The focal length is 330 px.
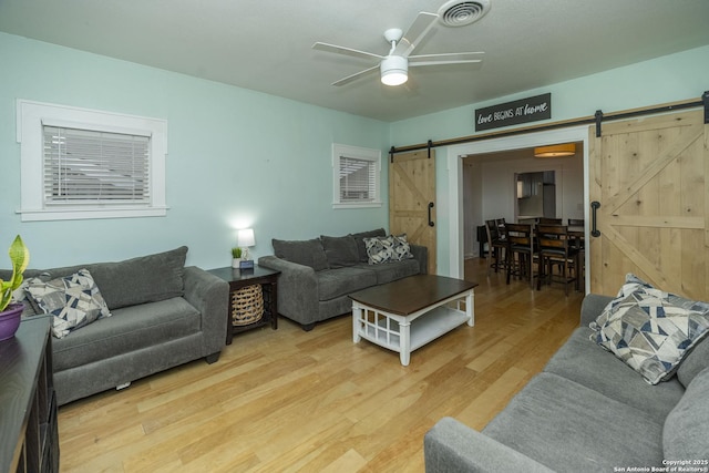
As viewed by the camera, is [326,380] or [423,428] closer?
[423,428]

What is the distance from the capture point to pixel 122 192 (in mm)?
3145

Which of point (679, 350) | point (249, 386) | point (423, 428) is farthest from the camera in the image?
point (249, 386)

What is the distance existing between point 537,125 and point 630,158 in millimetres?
1025

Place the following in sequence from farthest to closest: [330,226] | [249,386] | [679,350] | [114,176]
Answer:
[330,226], [114,176], [249,386], [679,350]

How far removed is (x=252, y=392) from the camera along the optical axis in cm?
237

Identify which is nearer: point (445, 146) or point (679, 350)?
point (679, 350)

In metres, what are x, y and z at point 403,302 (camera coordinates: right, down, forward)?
(0.43, 0.57, 2.86)

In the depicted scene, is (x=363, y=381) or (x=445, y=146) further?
(x=445, y=146)

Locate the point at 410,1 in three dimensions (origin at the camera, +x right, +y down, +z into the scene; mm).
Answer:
(372, -1563, 2203)

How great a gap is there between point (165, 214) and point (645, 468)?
12.3 ft

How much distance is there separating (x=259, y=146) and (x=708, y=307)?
400 cm

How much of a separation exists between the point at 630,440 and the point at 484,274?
5.21 meters

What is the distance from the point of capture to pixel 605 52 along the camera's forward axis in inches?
121

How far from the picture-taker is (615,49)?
9.86 feet

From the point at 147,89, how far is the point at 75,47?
0.57 meters

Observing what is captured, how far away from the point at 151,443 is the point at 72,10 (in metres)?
2.87

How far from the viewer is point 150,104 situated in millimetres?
3213

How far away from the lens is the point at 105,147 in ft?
9.96

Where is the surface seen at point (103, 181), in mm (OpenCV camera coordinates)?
(-2306, -509, 3043)

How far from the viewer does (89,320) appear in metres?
2.36

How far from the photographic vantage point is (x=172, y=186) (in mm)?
3373

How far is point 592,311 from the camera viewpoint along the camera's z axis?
85.8 inches
